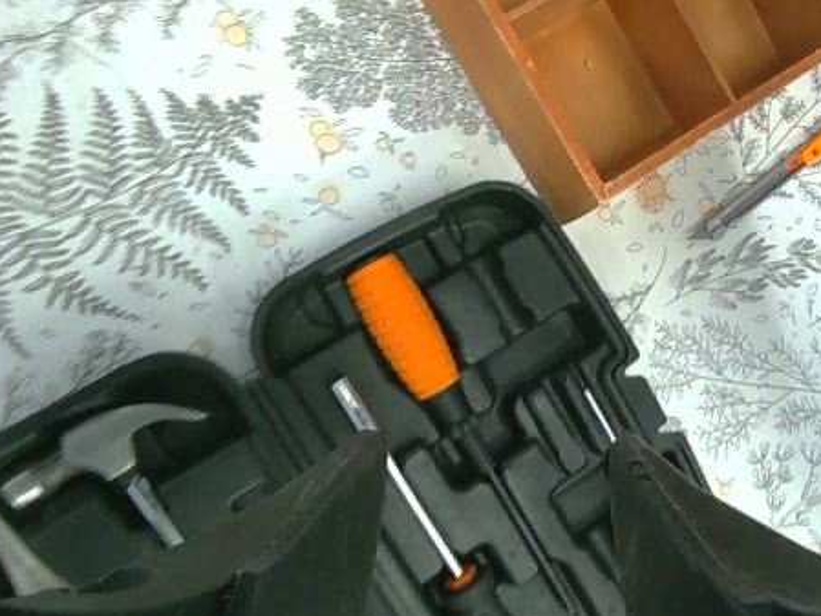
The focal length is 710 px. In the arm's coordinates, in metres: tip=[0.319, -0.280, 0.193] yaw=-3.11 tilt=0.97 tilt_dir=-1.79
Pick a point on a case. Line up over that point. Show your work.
Case: pixel (538, 339)
Spot straight below the gripper: (373, 420)
Offset right in the image ≈ 0.078 m
Offset up in the image ≈ 0.038 m
Image right, in the arm's axes = (cos(yaw), sin(yaw)) = (cos(-3.11), sin(-3.11)) = (-1.000, -0.032)
Image up, in the arm's axes = (-sin(yaw), cos(yaw)) = (0.032, -1.000)
Move = offset right × image right + offset up × image up = 0.078 × (-1.000, -0.032) + 0.038 × (0.032, -1.000) = (-0.077, -0.040) m
New position = tip + move = (0.319, -0.280) + (-0.077, -0.040) = (0.242, -0.320) m
Distance to move = √((-0.077)² + (-0.040)²) = 0.087 m
Lined up before moving (within 0.02 m)? 0.087 ≥ 0.02, so no
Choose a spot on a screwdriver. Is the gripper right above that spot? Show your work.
Screwdriver: pixel (395, 313)
Spot straight below the gripper: (373, 420)
Offset right in the image ≈ 0.006 m
Offset up in the image ≈ 0.045 m
Image right, in the arm's axes = (cos(yaw), sin(yaw)) = (cos(-3.11), sin(-3.11)) = (-1.000, -0.032)
Image up, in the arm's axes = (-sin(yaw), cos(yaw)) = (0.032, -1.000)
Move = offset right × image right + offset up × image up = 0.006 × (-1.000, -0.032) + 0.045 × (0.032, -1.000) = (-0.005, -0.045) m
New position = tip + move = (0.319, -0.280) + (-0.005, -0.045) = (0.314, -0.325) m
Distance to move = √((-0.005)² + (-0.045)²) = 0.045 m
Lined up (within 0.02 m)? 0.045 ≥ 0.02, so no
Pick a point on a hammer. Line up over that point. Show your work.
Hammer: pixel (99, 445)
Spot straight below the gripper: (373, 420)
Offset right in the image ≈ -0.103 m
Offset up in the image ≈ -0.008 m
Image right, in the arm's axes = (cos(yaw), sin(yaw)) = (cos(-3.11), sin(-3.11)) = (-1.000, -0.032)
Image up, in the arm's axes = (-sin(yaw), cos(yaw)) = (0.032, -1.000)
Move = offset right × image right + offset up × image up = -0.103 × (-1.000, -0.032) + (-0.008) × (0.032, -1.000) = (0.103, 0.011) m
New position = tip + move = (0.319, -0.280) + (0.103, 0.011) = (0.422, -0.269) m
Distance to move = √(0.103² + 0.011²) = 0.104 m
Lined up before moving (within 0.02 m)? 0.104 ≥ 0.02, so no
